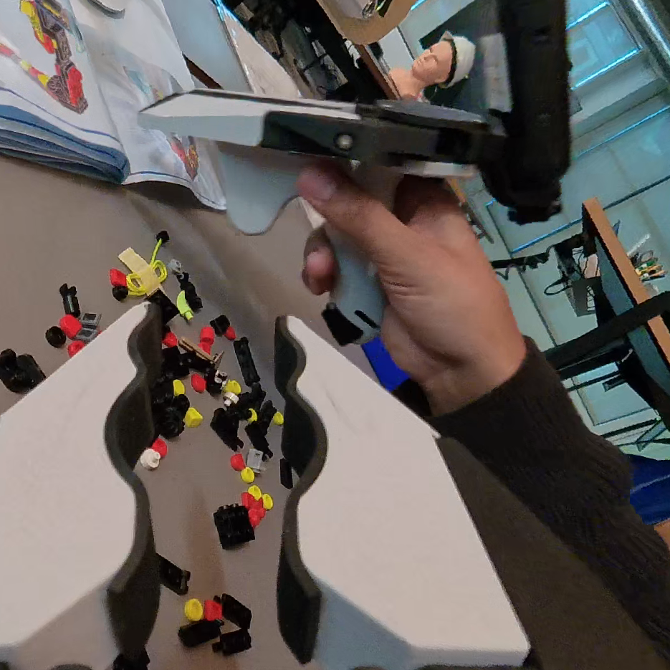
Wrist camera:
Which is at less depth: pixel (448, 55) or pixel (654, 566)? pixel (654, 566)
Please tell me whether pixel (196, 600) or pixel (359, 312) is farther from the camera. pixel (359, 312)
Using depth, how far is pixel (4, 51) from pixel (448, 55)? 260.9 centimeters
Need depth of pixel (446, 660) from the camera. 6.4 centimeters
distance camera pixel (4, 51) 22.7 centimeters
What is the distance between the camera and pixel (281, 402)? 36.2 centimeters
